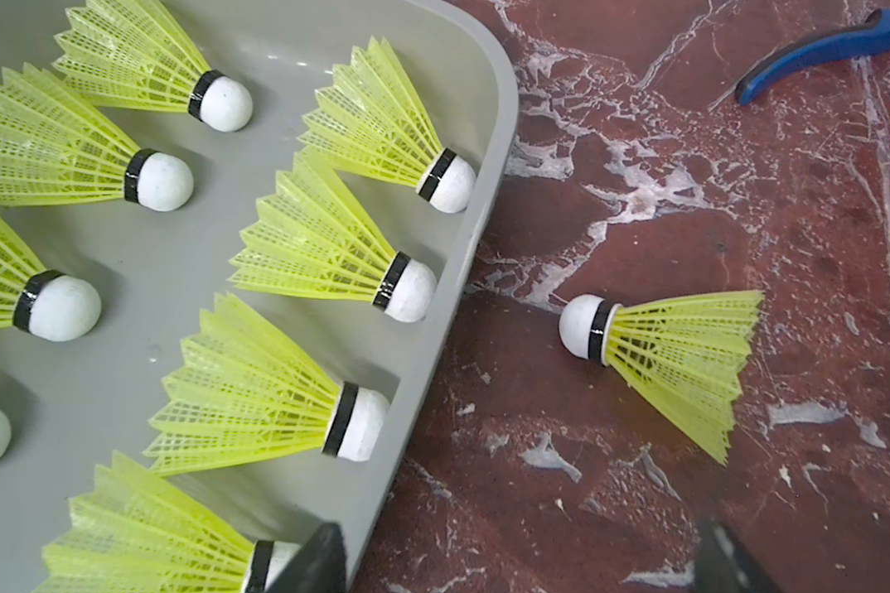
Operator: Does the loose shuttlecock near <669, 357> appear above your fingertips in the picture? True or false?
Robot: True.
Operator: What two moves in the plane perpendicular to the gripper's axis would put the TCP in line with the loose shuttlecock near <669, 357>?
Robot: Right 2.2 in / down 1.8 in.
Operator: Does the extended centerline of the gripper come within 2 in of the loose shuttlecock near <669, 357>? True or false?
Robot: False.
